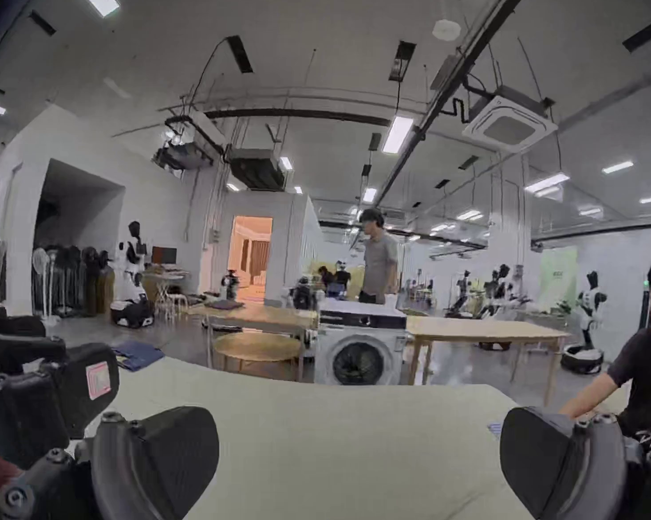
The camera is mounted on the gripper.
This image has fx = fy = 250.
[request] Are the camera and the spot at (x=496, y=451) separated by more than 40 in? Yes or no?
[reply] no
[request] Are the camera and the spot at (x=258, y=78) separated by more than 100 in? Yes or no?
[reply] yes
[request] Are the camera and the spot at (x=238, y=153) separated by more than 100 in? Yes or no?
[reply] yes
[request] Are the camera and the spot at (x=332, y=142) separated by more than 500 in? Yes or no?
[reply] no
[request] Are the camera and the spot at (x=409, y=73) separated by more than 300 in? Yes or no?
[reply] no
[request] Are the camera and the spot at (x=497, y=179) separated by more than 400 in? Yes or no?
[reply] no
